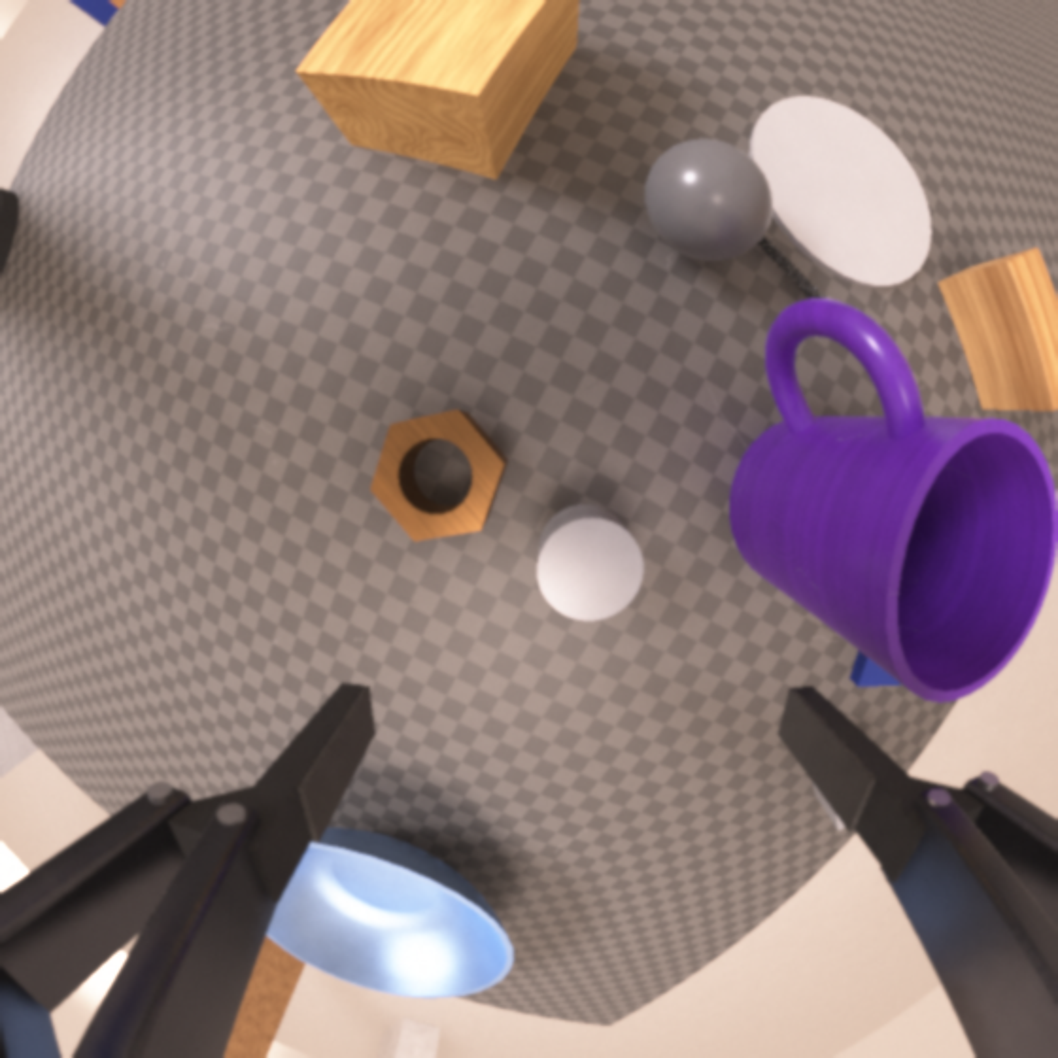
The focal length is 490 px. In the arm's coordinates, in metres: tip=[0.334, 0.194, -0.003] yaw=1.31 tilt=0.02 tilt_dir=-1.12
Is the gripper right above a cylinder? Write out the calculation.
Cylinder: pixel (588, 563)
Where the gripper would land: (572, 608)
Gap right in the picture ≈ 0.003 m
Gap up in the picture ≈ 0.025 m
Picture right, in the arm's axes = (cos(yaw), sin(yaw)) = (cos(1.31), sin(1.31)) = (0.258, 0.966)
Picture up, in the arm's axes = (-sin(yaw), cos(yaw)) = (-0.966, 0.258)
Move = gap right × picture right + gap up × picture up = 0.003 × (0.258, 0.966) + 0.025 × (-0.966, 0.258) = (-0.023, 0.009) m
Target = tip + move = (0.334, 0.194) + (-0.023, 0.009) = (0.311, 0.203) m
Length of the move = √((-0.023)² + 0.009²) = 0.025 m
Lined up (within 0.02 m)? 0.025 ≥ 0.02, so no
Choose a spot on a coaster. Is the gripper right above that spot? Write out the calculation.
Coaster: pixel (843, 191)
Where the gripper would land: (572, 608)
Gap right in the picture ≈ 0.110 m
Gap up in the picture ≈ 0.173 m
Picture right, in the arm's axes = (cos(yaw), sin(yaw)) = (cos(1.31), sin(1.31)) = (0.258, 0.966)
Picture up, in the arm's axes = (-sin(yaw), cos(yaw)) = (-0.966, 0.258)
Move = gap right × picture right + gap up × picture up = 0.110 × (0.258, 0.966) + 0.173 × (-0.966, 0.258) = (-0.139, 0.151) m
Target = tip + move = (0.334, 0.194) + (-0.139, 0.151) = (0.195, 0.345) m
Length of the move = √((-0.139)² + 0.151²) = 0.205 m
Lined up (within 0.02 m)? 0.205 ≥ 0.02, so no
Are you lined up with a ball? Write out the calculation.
Ball: pixel (709, 199)
Where the gripper would land: (572, 608)
Gap right in the picture ≈ 0.035 m
Gap up in the picture ≈ 0.136 m
Picture right, in the arm's axes = (cos(yaw), sin(yaw)) = (cos(1.31), sin(1.31)) = (0.258, 0.966)
Picture up, in the arm's axes = (-sin(yaw), cos(yaw)) = (-0.966, 0.258)
Move = gap right × picture right + gap up × picture up = 0.035 × (0.258, 0.966) + 0.136 × (-0.966, 0.258) = (-0.122, 0.069) m
Target = tip + move = (0.334, 0.194) + (-0.122, 0.069) = (0.212, 0.263) m
Length of the move = √((-0.122)² + 0.069²) = 0.140 m
Lined up (within 0.02 m)? 0.140 ≥ 0.02, so no
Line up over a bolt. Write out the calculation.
Bolt: pixel (790, 271)
Where the gripper would land: (572, 608)
Gap right in the picture ≈ 0.078 m
Gap up in the picture ≈ 0.130 m
Picture right, in the arm's axes = (cos(yaw), sin(yaw)) = (cos(1.31), sin(1.31)) = (0.258, 0.966)
Picture up, in the arm's axes = (-sin(yaw), cos(yaw)) = (-0.966, 0.258)
Move = gap right × picture right + gap up × picture up = 0.078 × (0.258, 0.966) + 0.130 × (-0.966, 0.258) = (-0.105, 0.109) m
Target = tip + move = (0.334, 0.194) + (-0.105, 0.109) = (0.229, 0.303) m
Length of the move = √((-0.105)² + 0.109²) = 0.151 m
Lined up before moving (within 0.02 m)? 0.151 ≥ 0.02, so no
